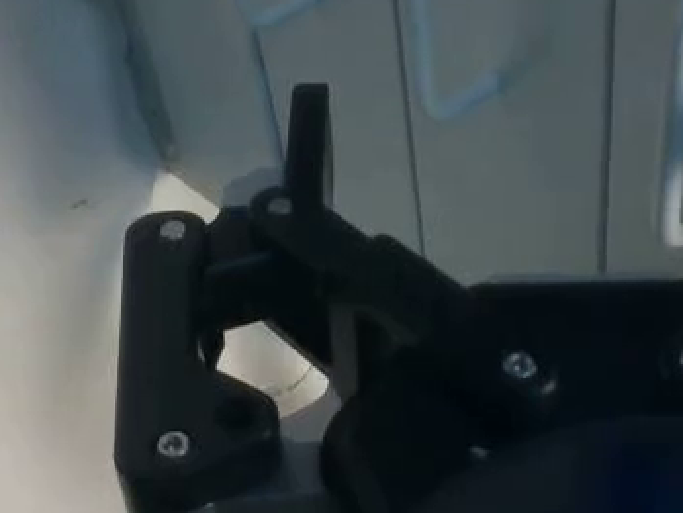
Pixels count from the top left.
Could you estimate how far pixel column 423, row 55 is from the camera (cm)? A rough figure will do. 33 cm.
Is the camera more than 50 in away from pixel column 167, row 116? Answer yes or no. No.
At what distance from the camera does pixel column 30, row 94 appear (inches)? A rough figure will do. 19 in.
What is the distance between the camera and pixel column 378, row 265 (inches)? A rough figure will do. 6 in.
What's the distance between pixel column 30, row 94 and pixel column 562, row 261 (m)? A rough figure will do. 0.24 m.
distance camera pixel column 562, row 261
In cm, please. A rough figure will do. 33 cm.
